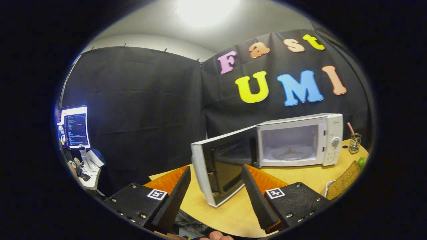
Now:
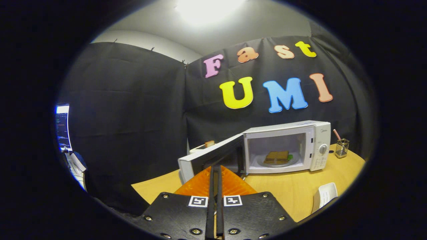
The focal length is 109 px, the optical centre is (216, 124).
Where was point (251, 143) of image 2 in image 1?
[265, 136]
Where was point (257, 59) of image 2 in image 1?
[268, 54]
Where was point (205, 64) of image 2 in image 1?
[219, 61]
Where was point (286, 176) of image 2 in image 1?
[298, 169]
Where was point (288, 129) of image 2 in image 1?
[299, 121]
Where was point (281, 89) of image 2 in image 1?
[295, 82]
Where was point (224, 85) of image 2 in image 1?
[239, 81]
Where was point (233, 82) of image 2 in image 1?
[247, 77]
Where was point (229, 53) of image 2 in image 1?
[241, 49]
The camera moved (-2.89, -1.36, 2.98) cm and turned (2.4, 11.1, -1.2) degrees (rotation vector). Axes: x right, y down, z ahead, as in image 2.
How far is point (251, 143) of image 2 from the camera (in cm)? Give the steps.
In image 1: (265, 136)
Lens distortion: too large to triangulate
Estimated depth ≈ 48.8 cm
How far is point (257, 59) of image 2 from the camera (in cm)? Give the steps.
In image 1: (268, 54)
Lens distortion: too large to triangulate
Estimated depth ≈ 80.8 cm
